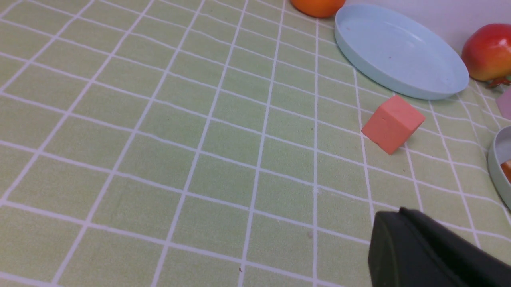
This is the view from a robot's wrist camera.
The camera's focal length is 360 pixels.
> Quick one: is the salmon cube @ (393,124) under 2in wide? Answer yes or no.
Yes.
